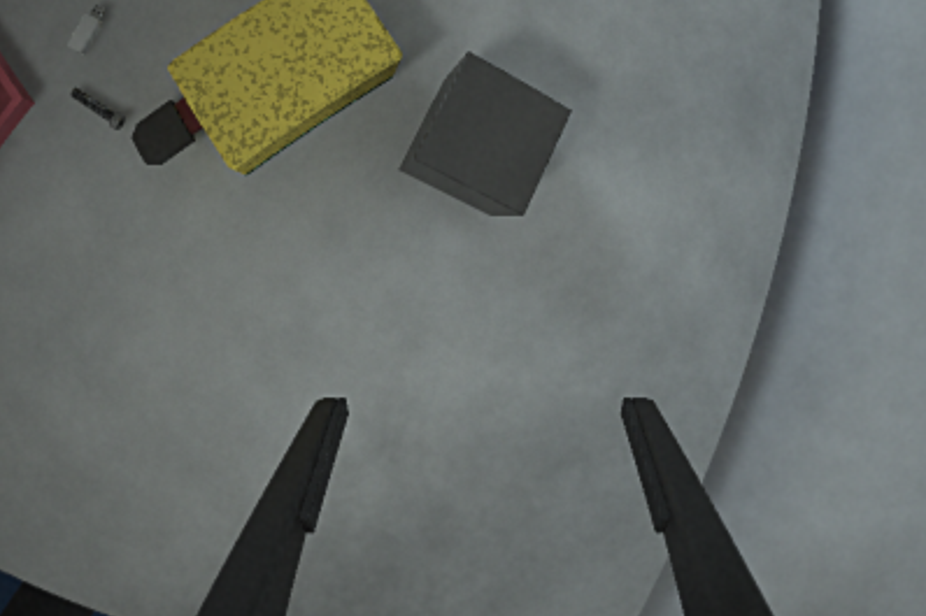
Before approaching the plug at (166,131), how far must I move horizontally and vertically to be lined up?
0.158 m to the left, 0.046 m up.

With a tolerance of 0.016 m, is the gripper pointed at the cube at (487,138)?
Nope.

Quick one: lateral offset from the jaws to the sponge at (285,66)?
0.089 m to the left.

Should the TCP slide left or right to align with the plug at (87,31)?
Left.

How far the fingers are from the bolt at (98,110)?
0.248 m.

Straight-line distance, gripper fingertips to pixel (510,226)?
0.177 m.

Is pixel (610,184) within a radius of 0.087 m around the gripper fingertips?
Nope.

